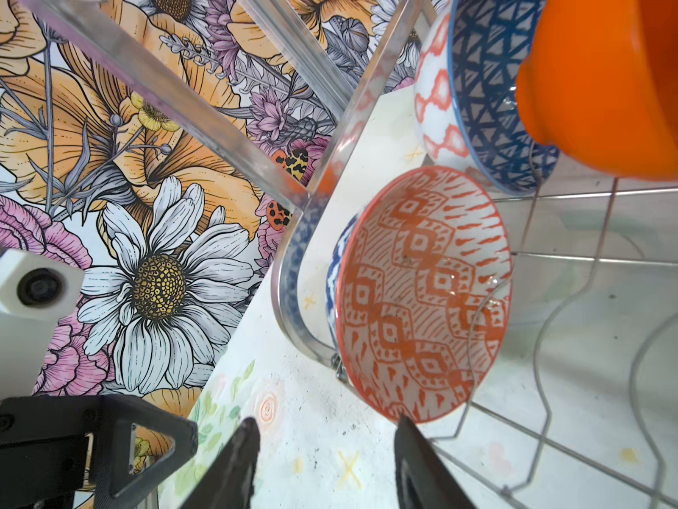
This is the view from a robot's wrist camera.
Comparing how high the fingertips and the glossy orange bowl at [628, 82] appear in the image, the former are lower.
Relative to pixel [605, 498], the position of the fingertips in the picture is higher.
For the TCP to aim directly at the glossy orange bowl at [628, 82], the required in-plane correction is 104 mm right and 97 mm up.
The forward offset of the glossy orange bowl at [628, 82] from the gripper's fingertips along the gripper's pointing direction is 51 mm.
